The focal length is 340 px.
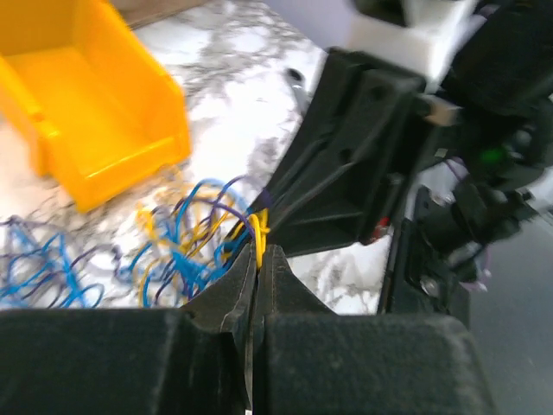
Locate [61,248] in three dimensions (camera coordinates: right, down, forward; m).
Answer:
(-0.172, 0.029, 0.265)

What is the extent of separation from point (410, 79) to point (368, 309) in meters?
0.289

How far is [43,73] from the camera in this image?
320mm

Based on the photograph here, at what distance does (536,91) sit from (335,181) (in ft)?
0.395

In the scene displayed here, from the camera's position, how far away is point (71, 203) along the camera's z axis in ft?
0.937

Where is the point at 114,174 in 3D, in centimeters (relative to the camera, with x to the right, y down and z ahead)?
(-13.5, -3.1, 27.6)

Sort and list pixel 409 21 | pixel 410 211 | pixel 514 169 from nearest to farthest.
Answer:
1. pixel 409 21
2. pixel 514 169
3. pixel 410 211

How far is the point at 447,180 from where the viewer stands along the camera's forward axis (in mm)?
622

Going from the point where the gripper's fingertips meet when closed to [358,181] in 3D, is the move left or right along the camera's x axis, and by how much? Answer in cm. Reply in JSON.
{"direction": "right", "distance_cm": 5.1}

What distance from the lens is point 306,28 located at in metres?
0.650

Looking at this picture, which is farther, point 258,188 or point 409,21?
point 258,188

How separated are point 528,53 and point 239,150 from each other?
29.7cm

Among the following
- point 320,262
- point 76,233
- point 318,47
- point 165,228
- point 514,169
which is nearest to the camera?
point 514,169

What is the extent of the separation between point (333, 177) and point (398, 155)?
43 millimetres

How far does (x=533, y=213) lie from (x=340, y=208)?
11.80 inches

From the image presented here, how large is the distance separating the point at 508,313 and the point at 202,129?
1.691 feet

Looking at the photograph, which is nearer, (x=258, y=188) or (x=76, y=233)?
(x=76, y=233)

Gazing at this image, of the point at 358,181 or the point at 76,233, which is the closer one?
the point at 358,181

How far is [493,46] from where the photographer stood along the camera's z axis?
18.1 cm

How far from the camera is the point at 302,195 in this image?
172 millimetres

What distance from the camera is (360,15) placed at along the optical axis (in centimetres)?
17.8

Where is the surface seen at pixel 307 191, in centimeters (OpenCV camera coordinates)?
(1.4, -1.0, 17.2)

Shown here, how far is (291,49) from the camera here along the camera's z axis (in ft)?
1.933

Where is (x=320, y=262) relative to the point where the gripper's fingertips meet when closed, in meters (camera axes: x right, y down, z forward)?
(0.054, 0.039, 0.236)

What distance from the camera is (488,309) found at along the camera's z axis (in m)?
0.489

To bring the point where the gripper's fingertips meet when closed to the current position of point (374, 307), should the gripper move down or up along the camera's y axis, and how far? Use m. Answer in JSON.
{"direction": "down", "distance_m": 0.092}

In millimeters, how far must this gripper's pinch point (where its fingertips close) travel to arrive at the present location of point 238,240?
32
